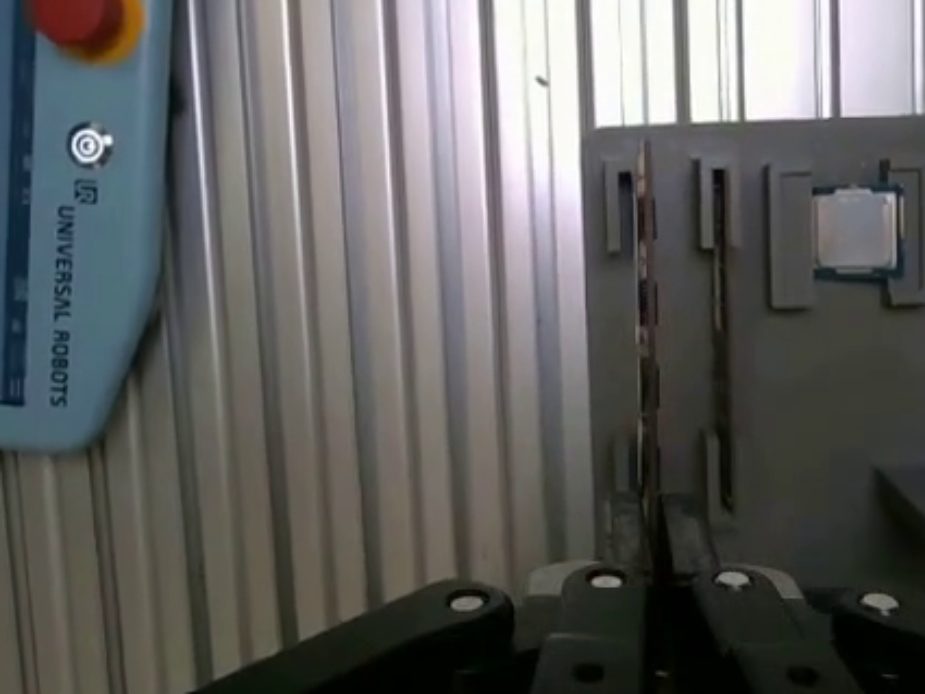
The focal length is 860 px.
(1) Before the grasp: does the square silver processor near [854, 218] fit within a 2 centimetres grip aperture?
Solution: Nope
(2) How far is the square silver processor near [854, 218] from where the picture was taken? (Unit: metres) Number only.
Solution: 0.342
